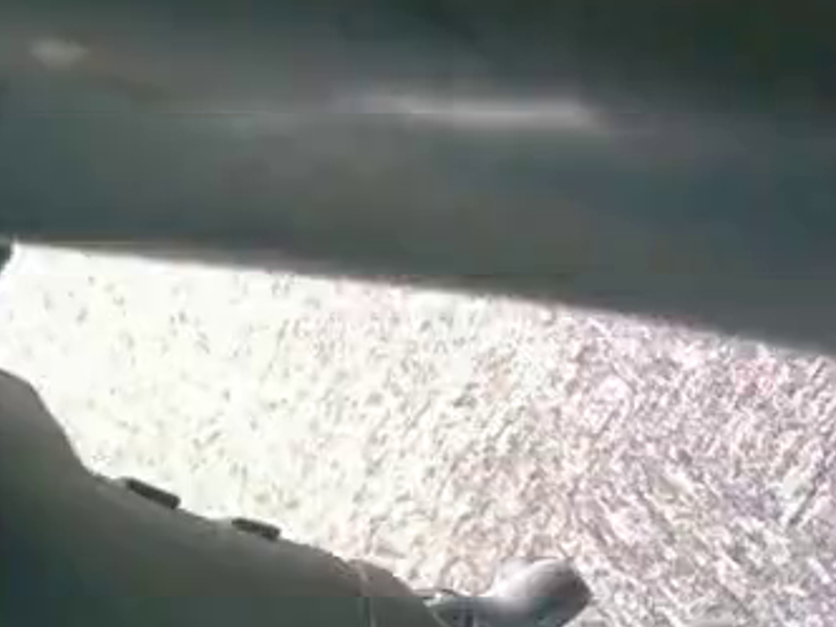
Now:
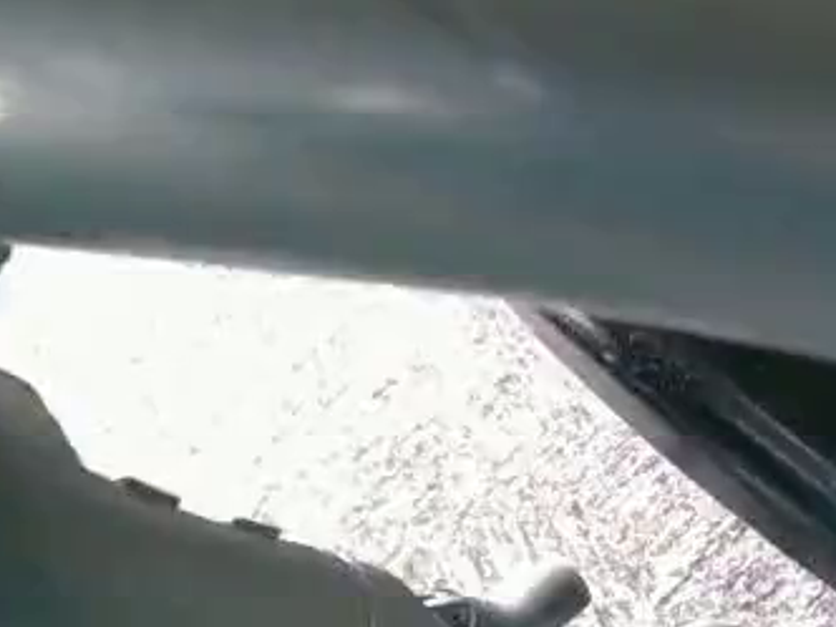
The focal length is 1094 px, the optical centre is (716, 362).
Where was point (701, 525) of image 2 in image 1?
[814, 437]
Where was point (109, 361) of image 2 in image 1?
[194, 438]
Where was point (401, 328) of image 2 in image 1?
[472, 329]
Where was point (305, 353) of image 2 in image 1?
[383, 379]
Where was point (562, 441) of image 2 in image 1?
[657, 394]
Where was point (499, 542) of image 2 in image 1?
[616, 508]
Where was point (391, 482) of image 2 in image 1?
[495, 479]
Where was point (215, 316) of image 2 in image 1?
[287, 367]
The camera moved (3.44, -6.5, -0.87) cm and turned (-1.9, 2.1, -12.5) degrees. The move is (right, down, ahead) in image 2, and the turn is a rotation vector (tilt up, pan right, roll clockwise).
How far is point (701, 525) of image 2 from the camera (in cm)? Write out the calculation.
In image 1: (814, 437)
Lens distortion: small
With the camera's turn undone = (814, 437) rotated by (1.9, -2.1, 12.5) degrees = (759, 416)
Parallax in y = 416 - 525 = -109 px
Pixels from centre = 416 - 362 = 54 px
Depth = (focal length * move down - pixels from centre * move ahead) / parallax = (1094 * (-6.5) - 54 * (-0.87)) / (-109) = (-7111 - (-46.98)) / (-109) = -7064.02 / (-109) = 64.8 cm
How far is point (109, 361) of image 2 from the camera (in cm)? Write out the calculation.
In image 1: (194, 438)
Lens distortion: small
With the camera's turn undone = (194, 438) rotated by (1.9, -2.1, 12.5) degrees = (144, 282)
Parallax in y = 282 - 361 = -79 px
Pixels from centre = 282 - 362 = -80 px
Depth = (focal length * move down - pixels from centre * move ahead) / parallax = (1094 * (-6.5) - (-80) * (-0.87)) / (-79) = (-7111 - 69.6) / (-79) = -7180.6 / (-79) = 90.9 cm
